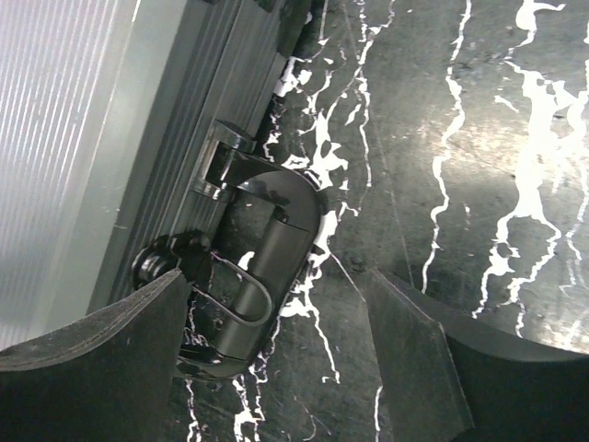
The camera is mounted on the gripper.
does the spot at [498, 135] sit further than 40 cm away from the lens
No
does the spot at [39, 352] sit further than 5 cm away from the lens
Yes
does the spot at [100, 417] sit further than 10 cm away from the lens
No
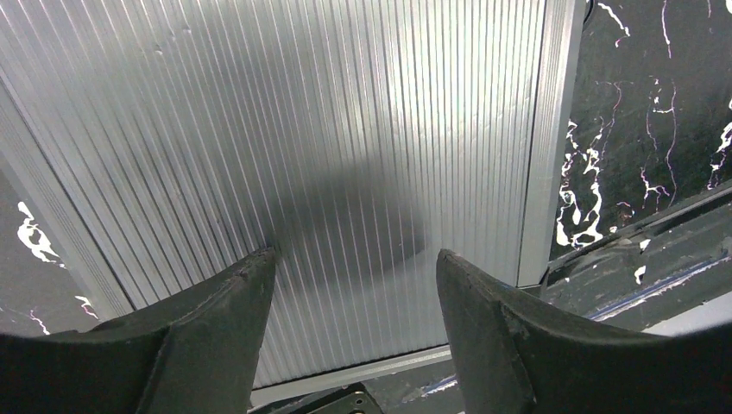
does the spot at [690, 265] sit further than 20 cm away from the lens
Yes
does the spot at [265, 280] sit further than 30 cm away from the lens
No
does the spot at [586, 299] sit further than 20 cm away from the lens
Yes
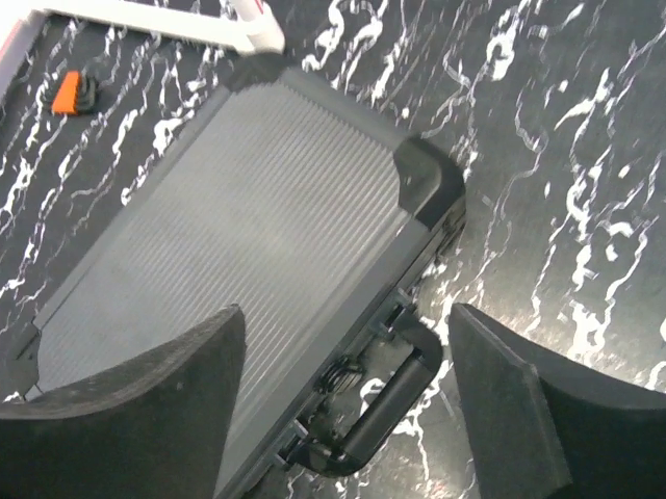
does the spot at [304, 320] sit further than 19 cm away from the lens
Yes
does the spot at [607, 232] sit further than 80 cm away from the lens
No
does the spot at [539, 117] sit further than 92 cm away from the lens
No
